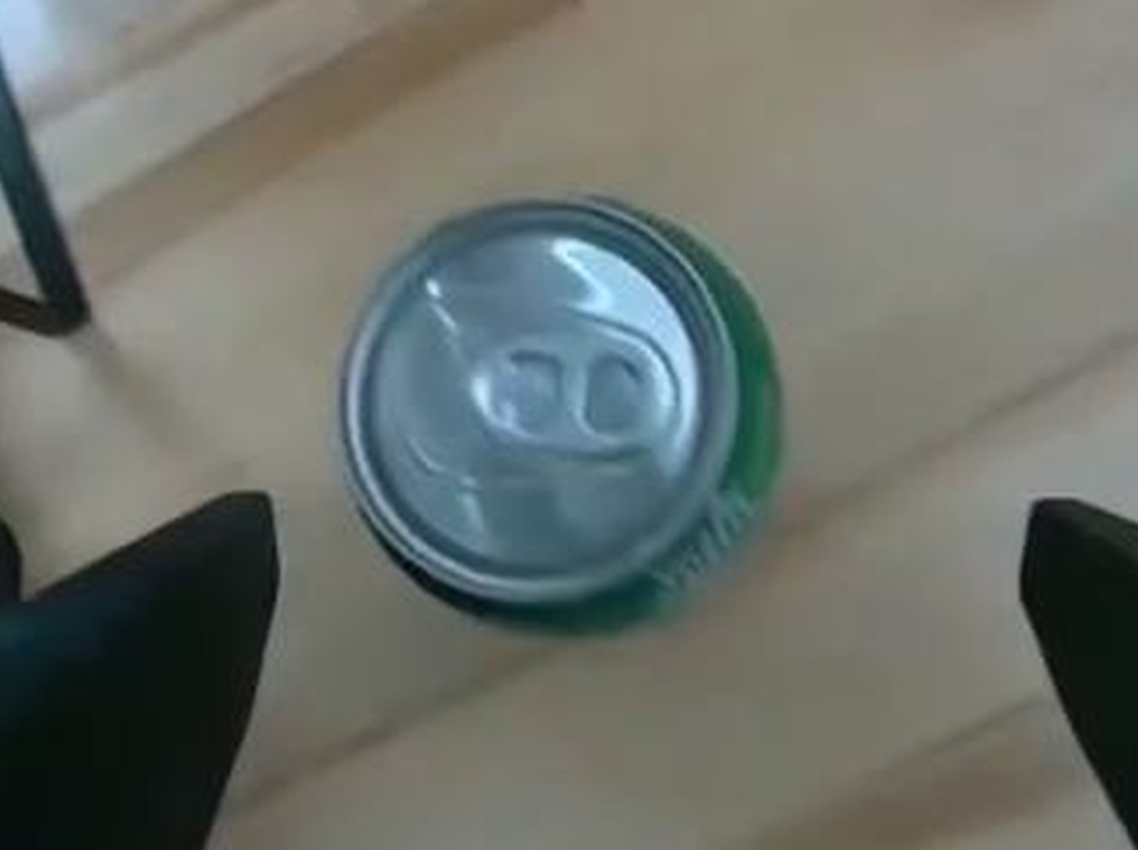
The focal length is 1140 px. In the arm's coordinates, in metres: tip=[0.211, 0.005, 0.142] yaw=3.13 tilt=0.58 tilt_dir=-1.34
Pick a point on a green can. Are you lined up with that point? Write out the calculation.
Green can: pixel (558, 411)
Going straight down, the gripper lands at: (674, 555)
Error right in the image ≈ -0.014 m
Error up in the image ≈ 0.018 m
Image right, in the arm's axes = (cos(yaw), sin(yaw)) = (cos(3.13), sin(3.13)) = (-1.000, 0.012)
Image up, in the arm's axes = (-sin(yaw), cos(yaw)) = (-0.012, -1.000)
Move = error right × image right + error up × image up = -0.014 × (-1.000, 0.012) + 0.018 × (-0.012, -1.000) = (0.014, -0.018) m
Target = tip + move = (0.211, 0.005) + (0.014, -0.018) = (0.225, -0.013) m
Distance to move = √(0.014² + (-0.018)²) = 0.023 m
Lined up (within 0.02 m)? 0.023 ≥ 0.02, so no
